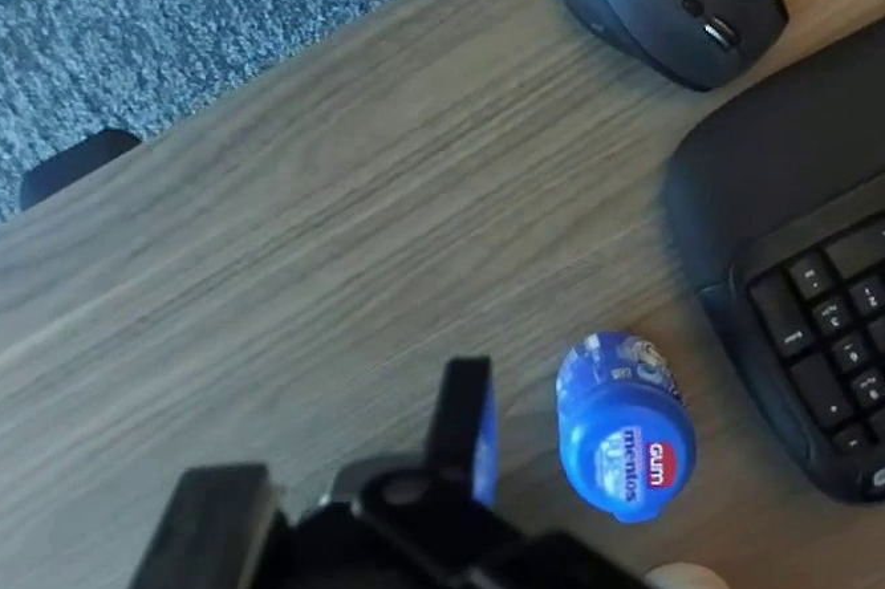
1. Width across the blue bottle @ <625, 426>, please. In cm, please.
Close to 5.3 cm.
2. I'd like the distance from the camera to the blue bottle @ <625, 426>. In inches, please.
15.4 in from the camera.
